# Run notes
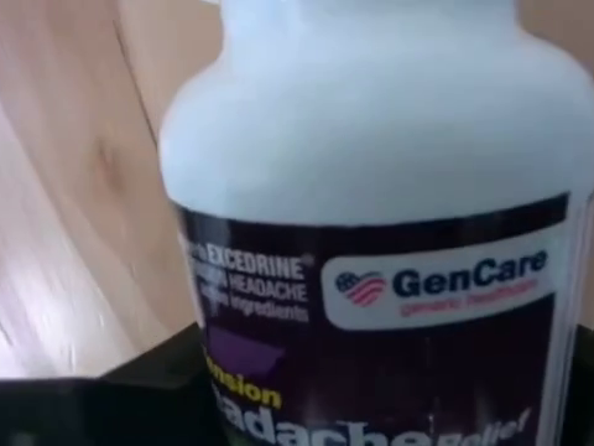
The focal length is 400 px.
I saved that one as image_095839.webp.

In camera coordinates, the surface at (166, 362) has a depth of 65mm.
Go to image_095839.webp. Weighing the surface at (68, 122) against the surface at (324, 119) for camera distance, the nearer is the surface at (324, 119).
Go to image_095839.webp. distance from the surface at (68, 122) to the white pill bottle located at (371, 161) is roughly 111mm
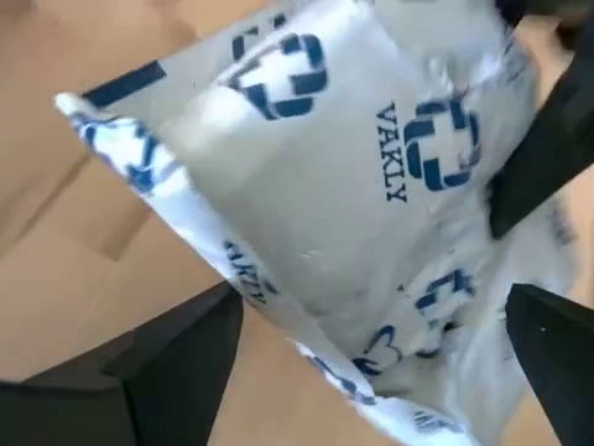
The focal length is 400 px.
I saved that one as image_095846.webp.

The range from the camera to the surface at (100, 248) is 220mm.
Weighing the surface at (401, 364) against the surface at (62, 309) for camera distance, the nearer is the surface at (401, 364).
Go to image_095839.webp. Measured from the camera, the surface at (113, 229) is 136mm away.
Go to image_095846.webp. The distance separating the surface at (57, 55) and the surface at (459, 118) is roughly 243mm.
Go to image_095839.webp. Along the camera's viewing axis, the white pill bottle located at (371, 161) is 47mm out.
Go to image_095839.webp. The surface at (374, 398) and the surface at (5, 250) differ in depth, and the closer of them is the surface at (374, 398).
